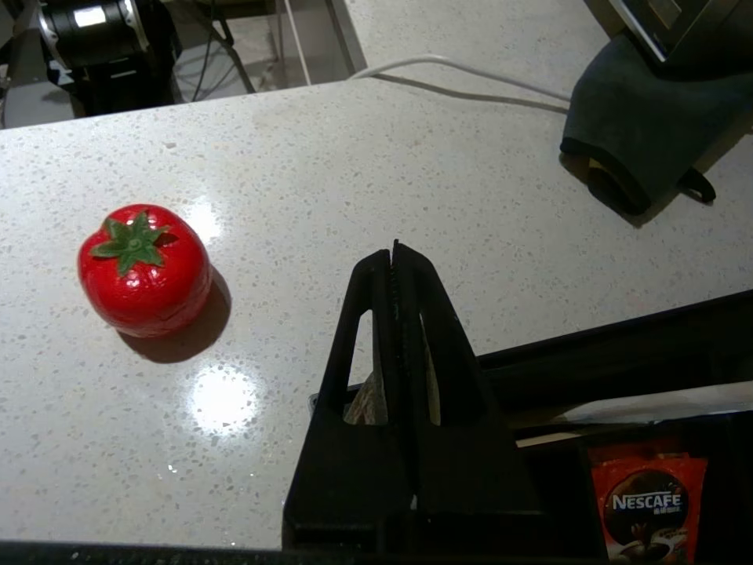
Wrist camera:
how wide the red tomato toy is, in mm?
In reality, the red tomato toy is 76 mm wide.
